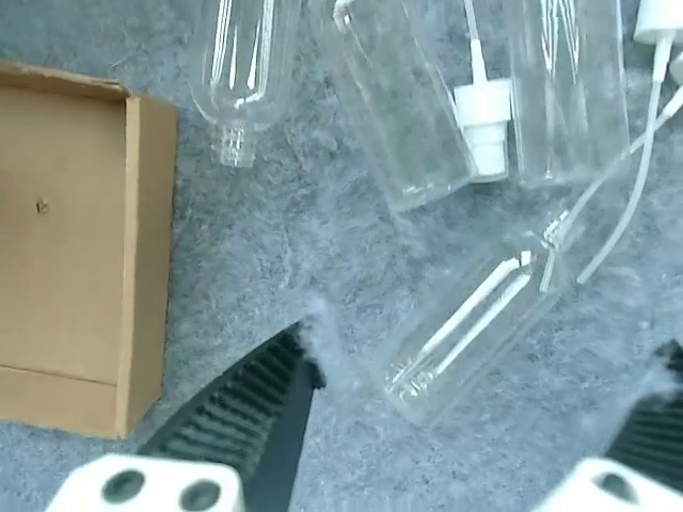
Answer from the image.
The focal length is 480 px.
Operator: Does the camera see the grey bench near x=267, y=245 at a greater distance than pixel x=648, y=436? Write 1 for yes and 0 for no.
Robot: 1
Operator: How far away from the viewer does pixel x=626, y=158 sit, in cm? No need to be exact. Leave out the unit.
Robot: 22
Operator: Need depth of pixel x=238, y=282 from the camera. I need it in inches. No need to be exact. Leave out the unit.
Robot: 10
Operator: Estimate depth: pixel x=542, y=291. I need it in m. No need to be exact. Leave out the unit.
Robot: 0.23
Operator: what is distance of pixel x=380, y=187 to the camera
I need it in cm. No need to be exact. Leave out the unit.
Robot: 23
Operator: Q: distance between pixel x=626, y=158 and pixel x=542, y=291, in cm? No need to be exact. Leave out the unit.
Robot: 7
